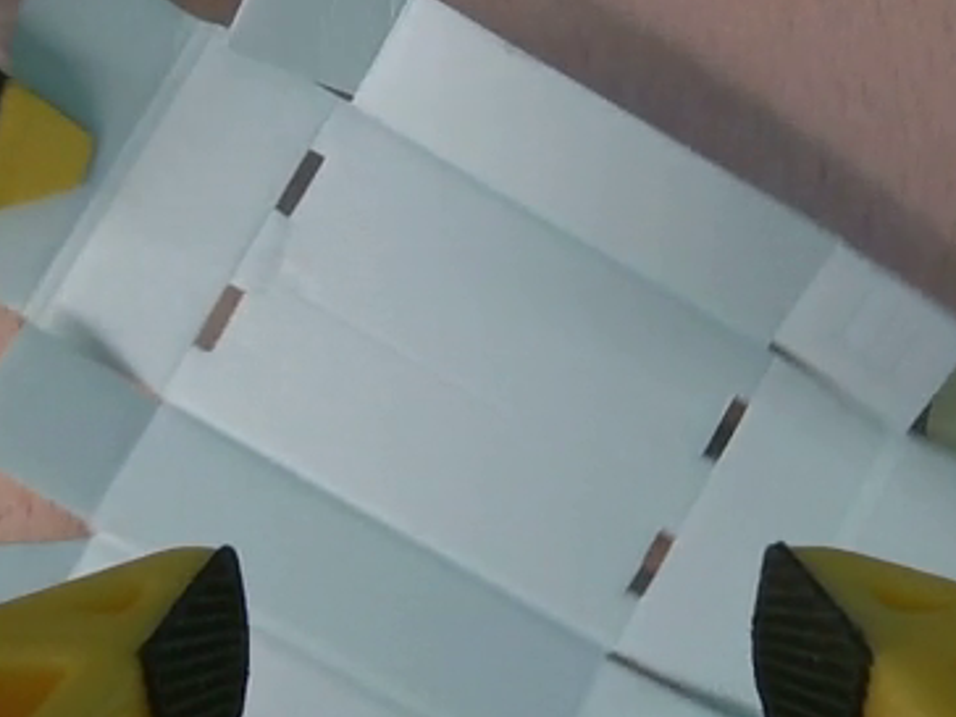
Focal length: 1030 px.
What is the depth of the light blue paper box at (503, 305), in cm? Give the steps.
True size ≈ 17.4 cm
Endpoints: (277, 640), (631, 118)
Size in the image = √((631 − 277)² + (640 − 118)²) = 631 px
Distance = focal length × true size / size in the image = 1030 × 17.4 / 631 = 28.4 cm
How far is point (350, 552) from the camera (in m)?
0.289
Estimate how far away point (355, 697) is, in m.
0.282
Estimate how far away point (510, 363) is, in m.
0.298
